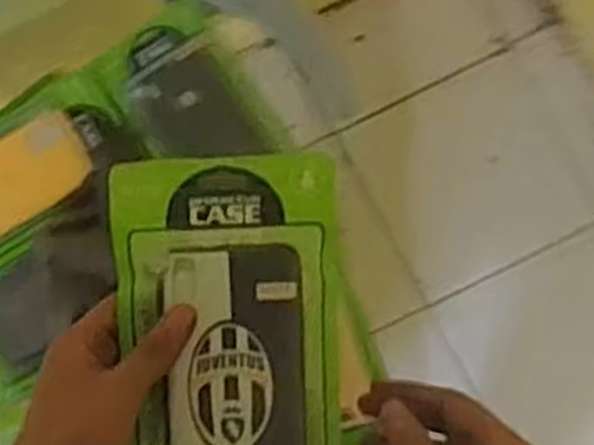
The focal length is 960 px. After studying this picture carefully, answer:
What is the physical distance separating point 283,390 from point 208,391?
3.8 centimetres

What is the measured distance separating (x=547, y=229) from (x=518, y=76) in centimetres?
22.6

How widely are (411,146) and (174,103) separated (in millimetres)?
639

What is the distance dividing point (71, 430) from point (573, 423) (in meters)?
1.146

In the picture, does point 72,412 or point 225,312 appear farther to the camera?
point 225,312

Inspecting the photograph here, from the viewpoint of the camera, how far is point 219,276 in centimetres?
47.4

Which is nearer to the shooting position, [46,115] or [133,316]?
[133,316]

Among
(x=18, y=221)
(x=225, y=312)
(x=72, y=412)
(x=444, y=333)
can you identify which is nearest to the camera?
(x=72, y=412)

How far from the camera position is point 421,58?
1.569 m

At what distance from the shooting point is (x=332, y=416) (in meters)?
0.492

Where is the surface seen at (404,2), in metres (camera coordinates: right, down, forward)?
(0.158, -0.331, 1.502)

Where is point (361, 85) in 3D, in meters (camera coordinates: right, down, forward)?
(0.097, -0.213, 1.537)

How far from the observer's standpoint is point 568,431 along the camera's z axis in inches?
56.72

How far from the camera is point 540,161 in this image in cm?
146.8

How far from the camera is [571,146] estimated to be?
1464 mm

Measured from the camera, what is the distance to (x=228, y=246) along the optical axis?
484 millimetres

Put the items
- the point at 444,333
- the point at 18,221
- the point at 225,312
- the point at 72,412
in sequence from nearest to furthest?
1. the point at 72,412
2. the point at 225,312
3. the point at 18,221
4. the point at 444,333

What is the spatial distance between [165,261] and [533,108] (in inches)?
42.43

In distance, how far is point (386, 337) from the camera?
1.449 m

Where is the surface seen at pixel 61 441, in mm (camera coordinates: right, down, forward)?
(-106, 100, 424)

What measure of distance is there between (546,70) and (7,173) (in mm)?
879

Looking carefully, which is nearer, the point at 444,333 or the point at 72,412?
the point at 72,412

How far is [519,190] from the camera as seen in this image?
1.472 metres
